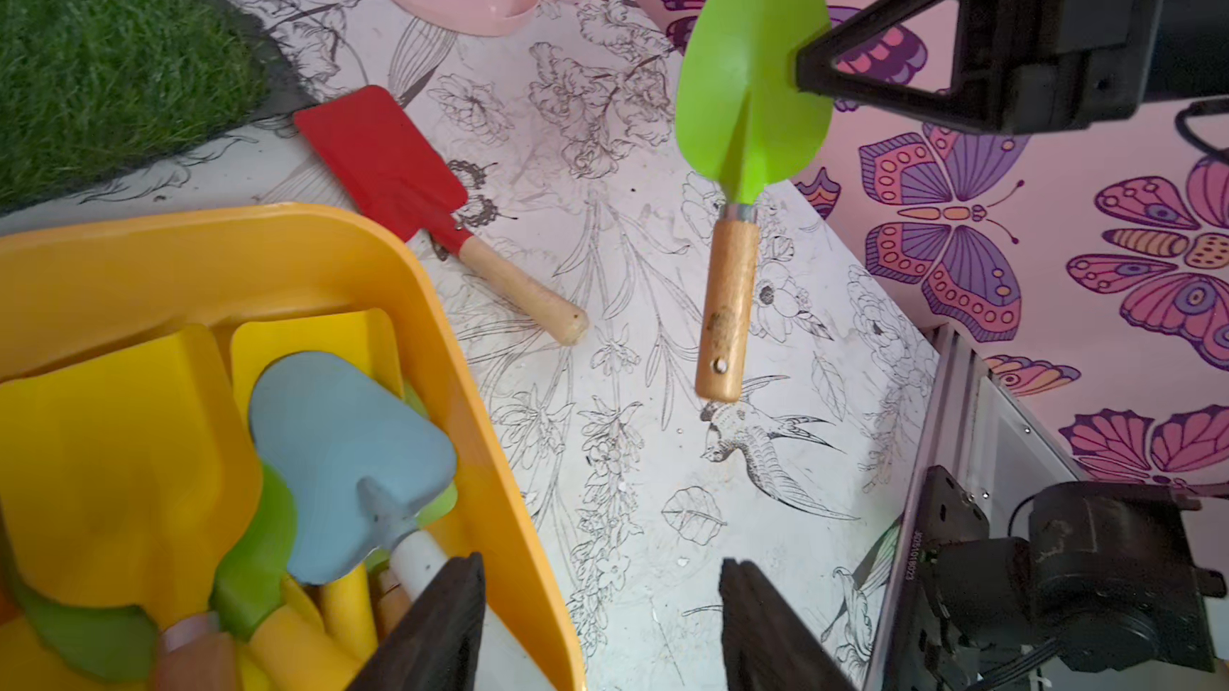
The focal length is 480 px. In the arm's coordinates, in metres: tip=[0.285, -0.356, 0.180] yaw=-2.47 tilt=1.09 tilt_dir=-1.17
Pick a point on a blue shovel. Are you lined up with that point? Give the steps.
Blue shovel: at (345, 459)
Where the gripper would land if it went straight down: (442, 613)
Error right in the image ~ -0.054 m
Error up in the image ~ 0.052 m
Image right, in the arm's axes = (cos(yaw), sin(yaw)) = (cos(-2.47), sin(-2.47)) = (-0.783, -0.622)
Image up, in the arm's axes = (-sin(yaw), cos(yaw)) = (0.622, -0.783)
Move = error right * image right + error up * image up = -0.054 * (-0.783, -0.622) + 0.052 * (0.622, -0.783) = (0.075, -0.007) m
New position = tip + move = (0.285, -0.356) + (0.075, -0.007) = (0.360, -0.363) m
Length of the move = sqrt(0.075**2 + (-0.007)**2) = 0.075 m
Lined up (within 0.02 m)? 0.075 >= 0.02, so no
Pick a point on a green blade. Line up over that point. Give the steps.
Green blade: at (256, 545)
Where the gripper would land if it went straight down: (442, 613)
Error right in the image ~ -0.077 m
Error up in the image ~ 0.019 m
Image right, in the arm's axes = (cos(yaw), sin(yaw)) = (cos(-2.47), sin(-2.47)) = (-0.783, -0.622)
Image up, in the arm's axes = (-sin(yaw), cos(yaw)) = (0.622, -0.783)
Move = error right * image right + error up * image up = -0.077 * (-0.783, -0.622) + 0.019 * (0.622, -0.783) = (0.072, 0.033) m
New position = tip + move = (0.285, -0.356) + (0.072, 0.033) = (0.357, -0.323) m
Length of the move = sqrt(0.072**2 + 0.033**2) = 0.079 m
Lined up before moving (within 0.02 m)? 0.079 >= 0.02, so no
